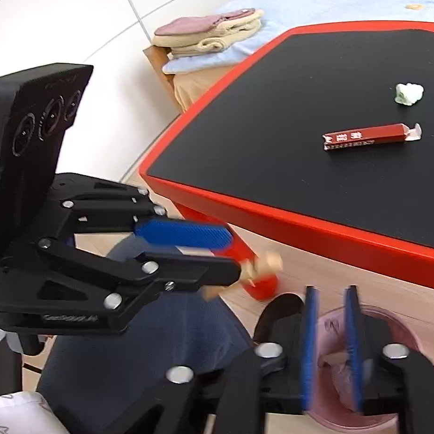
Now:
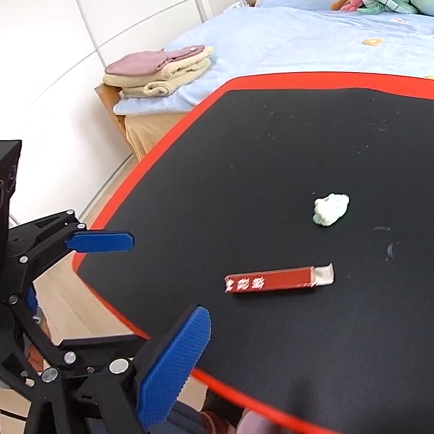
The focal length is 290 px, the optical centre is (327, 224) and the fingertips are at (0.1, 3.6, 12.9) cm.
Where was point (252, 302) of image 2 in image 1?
[348, 155]
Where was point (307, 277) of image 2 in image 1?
[401, 130]
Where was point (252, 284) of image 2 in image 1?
[351, 137]
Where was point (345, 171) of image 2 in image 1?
[415, 75]
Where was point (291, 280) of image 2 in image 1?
[387, 132]
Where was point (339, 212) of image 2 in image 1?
[416, 96]
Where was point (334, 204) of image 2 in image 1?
[412, 90]
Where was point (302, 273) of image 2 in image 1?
[395, 127]
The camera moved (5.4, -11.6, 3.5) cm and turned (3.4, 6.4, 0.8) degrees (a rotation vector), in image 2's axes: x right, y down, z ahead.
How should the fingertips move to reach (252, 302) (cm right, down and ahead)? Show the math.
Same point in image 1: (348, 155)
Lens distortion: small
Corrected for the turn = (348, 155) rotated by (-3.4, -6.4, -0.8) degrees = (315, 173)
Disparity in y = 173 - 302 = -129 px
Pixels from centre = 173 - 224 = -51 px
Depth = (focal length × move down - pixels from centre × move ahead) / disparity = (290 × (-11.6) - (-51) × 3.5) / (-129) = (-3364 - (-178.5)) / (-129) = -3185.5 / (-129) = 24.7 cm
Right of the camera ≈ -6.7 cm
Down from the camera ≈ 6.9 cm
Offset = (right, down, depth) - fingertips = (-6.7, 6.9, 24.7) - (0.1, 3.6, 12.9) = (-6.8, 3.3, 11.8) cm
Would the fingertips close on that exact spot? no
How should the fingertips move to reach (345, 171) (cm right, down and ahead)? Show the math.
Same point in image 1: (415, 75)
Lens distortion: too large to triangulate
Estimated depth ≈ 32.1 cm
Right of the camera = (x - centre x) × depth / focal length = (345 - 327) × 32.1 / 290 = 2.0 cm
Down from the camera = (y - centre y) × depth / focal length = (171 - 224) × 32.1 / 290 = -5.9 cm
Offset = (right, down, depth) - fingertips = (2.0, -5.9, 32.1) - (0.1, 3.6, 12.9) = (1.9, -9.5, 19.2) cm
Would the fingertips close on that exact spot? no
